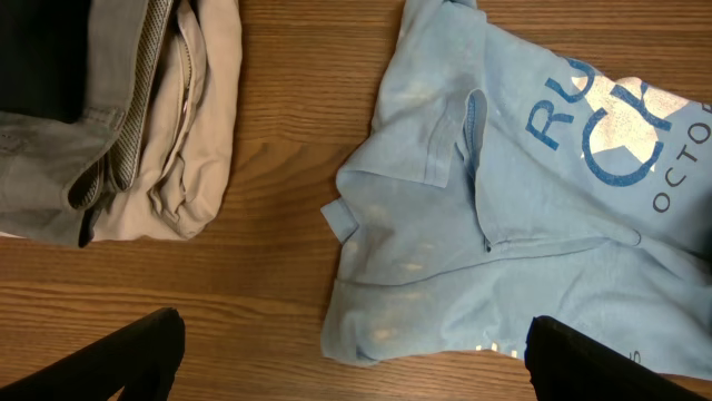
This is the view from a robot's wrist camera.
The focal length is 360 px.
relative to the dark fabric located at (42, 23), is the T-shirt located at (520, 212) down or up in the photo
down
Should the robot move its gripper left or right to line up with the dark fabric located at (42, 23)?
left
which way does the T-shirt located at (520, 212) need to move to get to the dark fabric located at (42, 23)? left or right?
left
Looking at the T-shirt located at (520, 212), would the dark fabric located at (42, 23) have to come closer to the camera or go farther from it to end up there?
farther
